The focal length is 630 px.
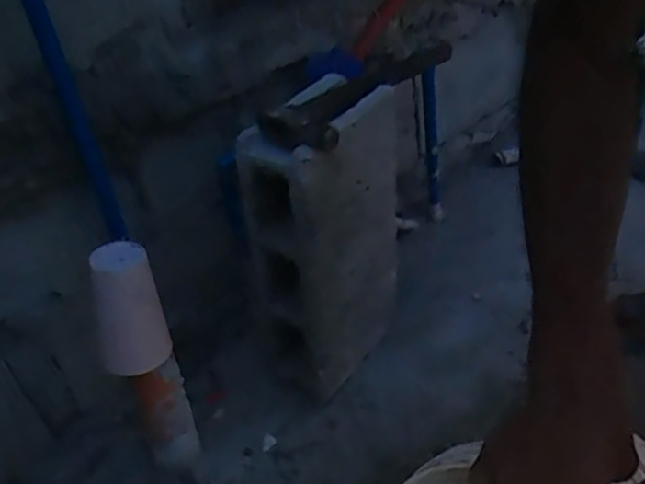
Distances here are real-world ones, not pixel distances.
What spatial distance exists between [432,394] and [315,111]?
0.427m

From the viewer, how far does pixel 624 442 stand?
38.3cm

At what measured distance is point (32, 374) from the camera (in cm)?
77.7

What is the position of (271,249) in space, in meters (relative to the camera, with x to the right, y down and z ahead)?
(-0.061, 0.009, 0.753)

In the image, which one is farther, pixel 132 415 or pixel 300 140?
pixel 132 415

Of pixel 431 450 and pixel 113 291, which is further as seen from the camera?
pixel 431 450

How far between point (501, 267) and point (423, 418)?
1.028ft

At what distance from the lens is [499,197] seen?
1212mm

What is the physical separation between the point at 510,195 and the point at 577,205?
832 millimetres

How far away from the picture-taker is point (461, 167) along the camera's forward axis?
4.301 feet

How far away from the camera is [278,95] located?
891mm

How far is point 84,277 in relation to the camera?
0.771 meters

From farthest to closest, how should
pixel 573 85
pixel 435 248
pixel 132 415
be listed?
1. pixel 435 248
2. pixel 132 415
3. pixel 573 85

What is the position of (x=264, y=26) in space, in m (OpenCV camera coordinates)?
(-0.081, -0.299, 0.870)

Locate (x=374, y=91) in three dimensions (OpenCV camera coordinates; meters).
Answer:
(0.063, -0.182, 0.759)

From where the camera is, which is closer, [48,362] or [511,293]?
[48,362]

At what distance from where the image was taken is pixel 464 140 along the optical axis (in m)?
1.306

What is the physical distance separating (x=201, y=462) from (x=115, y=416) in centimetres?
15.5

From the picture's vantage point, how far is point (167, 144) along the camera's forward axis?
0.789m

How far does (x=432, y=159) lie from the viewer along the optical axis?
1.128 m

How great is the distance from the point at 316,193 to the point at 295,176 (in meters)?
0.043

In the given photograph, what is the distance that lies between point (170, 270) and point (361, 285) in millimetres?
260

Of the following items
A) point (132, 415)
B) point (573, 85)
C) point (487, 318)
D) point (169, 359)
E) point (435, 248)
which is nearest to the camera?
point (573, 85)
